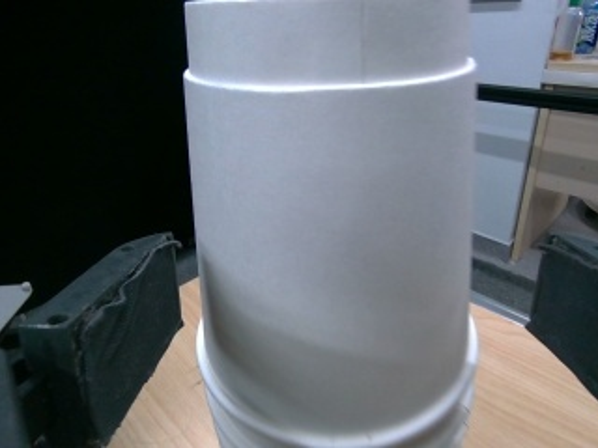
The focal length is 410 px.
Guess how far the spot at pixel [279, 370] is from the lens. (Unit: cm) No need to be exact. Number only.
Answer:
10
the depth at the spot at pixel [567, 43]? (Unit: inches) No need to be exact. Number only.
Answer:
48
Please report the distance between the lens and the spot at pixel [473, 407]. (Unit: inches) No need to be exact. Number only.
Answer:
15
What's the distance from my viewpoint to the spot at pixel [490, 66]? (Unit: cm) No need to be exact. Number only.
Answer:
131
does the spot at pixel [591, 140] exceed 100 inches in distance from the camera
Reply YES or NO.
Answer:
NO
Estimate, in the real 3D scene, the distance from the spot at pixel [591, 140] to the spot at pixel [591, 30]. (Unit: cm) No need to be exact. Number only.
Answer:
36
